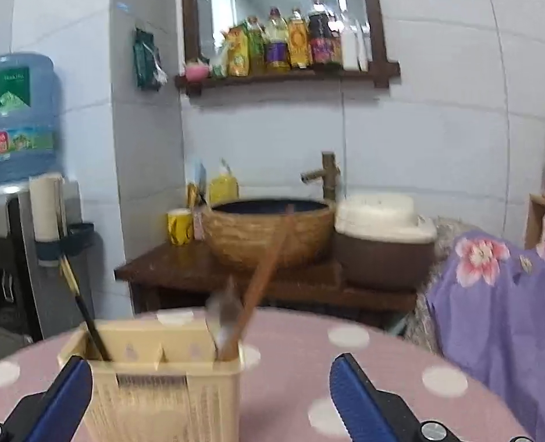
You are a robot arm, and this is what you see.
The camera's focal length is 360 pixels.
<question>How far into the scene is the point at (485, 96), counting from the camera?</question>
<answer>102.0 cm</answer>
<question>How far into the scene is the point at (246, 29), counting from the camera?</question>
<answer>109.1 cm</answer>
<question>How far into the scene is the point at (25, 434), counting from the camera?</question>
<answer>5.7 cm</answer>
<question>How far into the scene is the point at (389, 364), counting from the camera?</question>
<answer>48.6 cm</answer>
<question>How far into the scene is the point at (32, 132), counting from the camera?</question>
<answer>81.9 cm</answer>
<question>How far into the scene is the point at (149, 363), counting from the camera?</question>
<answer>29.4 cm</answer>
